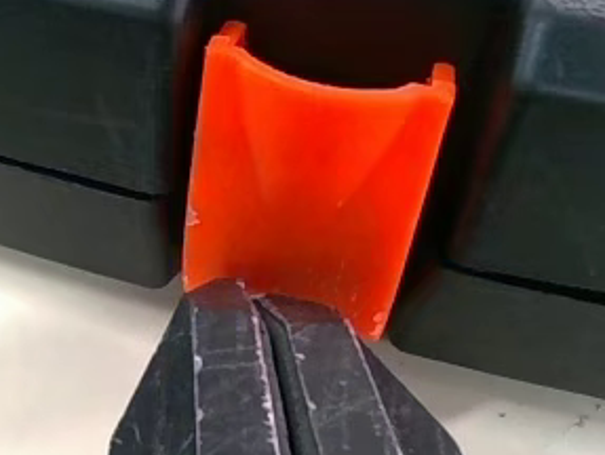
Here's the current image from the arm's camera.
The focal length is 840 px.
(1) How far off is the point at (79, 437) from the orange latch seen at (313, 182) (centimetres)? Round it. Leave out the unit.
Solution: 5
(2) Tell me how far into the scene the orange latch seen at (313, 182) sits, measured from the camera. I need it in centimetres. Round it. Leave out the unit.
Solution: 9
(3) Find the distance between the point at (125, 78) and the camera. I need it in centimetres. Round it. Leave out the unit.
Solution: 9
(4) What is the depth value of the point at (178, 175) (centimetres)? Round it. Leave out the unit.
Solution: 10
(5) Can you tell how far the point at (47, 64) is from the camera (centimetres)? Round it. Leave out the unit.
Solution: 9
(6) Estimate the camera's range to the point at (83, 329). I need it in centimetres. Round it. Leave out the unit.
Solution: 13
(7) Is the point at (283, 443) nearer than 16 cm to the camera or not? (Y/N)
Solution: Y
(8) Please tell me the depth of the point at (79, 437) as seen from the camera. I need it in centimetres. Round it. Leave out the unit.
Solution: 11
